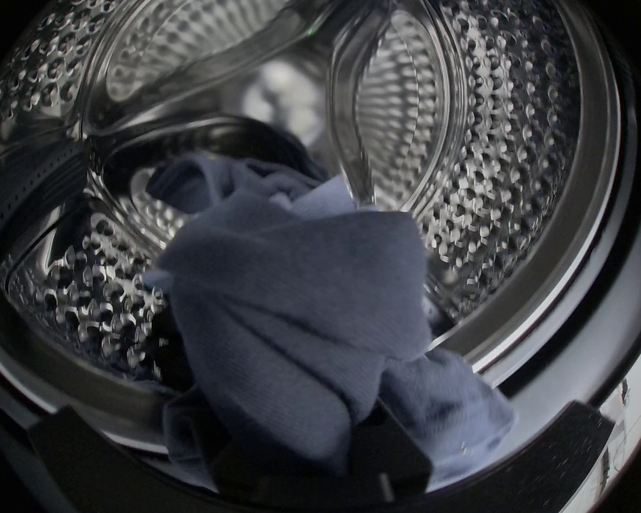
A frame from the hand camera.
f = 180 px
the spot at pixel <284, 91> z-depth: 13.9 centimetres.
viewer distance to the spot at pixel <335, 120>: 16.3 centimetres.
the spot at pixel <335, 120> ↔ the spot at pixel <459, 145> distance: 20.3 centimetres.
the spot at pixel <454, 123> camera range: 20.3 centimetres.
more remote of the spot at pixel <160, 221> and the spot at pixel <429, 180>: The spot at pixel <429, 180>.
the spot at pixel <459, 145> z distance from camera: 21.2 centimetres.
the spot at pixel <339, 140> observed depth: 18.0 centimetres.
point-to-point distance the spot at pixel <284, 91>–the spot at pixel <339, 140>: 7.5 centimetres.
